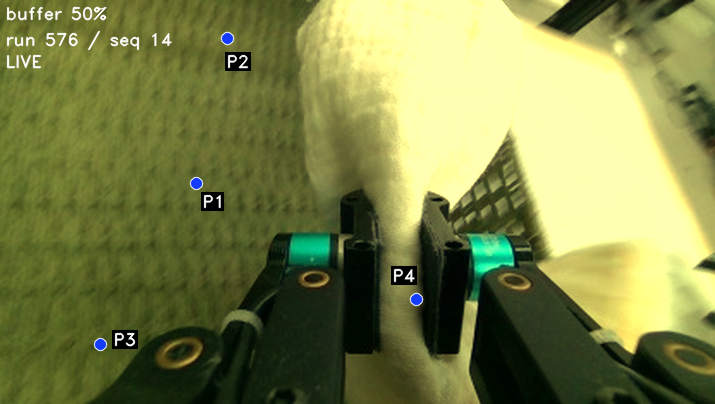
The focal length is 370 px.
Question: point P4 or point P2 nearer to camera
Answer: Looks like point P4.

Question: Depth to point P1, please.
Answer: 22.2 centimetres from the camera.

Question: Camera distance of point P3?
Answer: Roughly 17.3 centimetres from the viewpoint.

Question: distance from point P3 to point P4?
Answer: Around 16.3 centimetres, point to point.

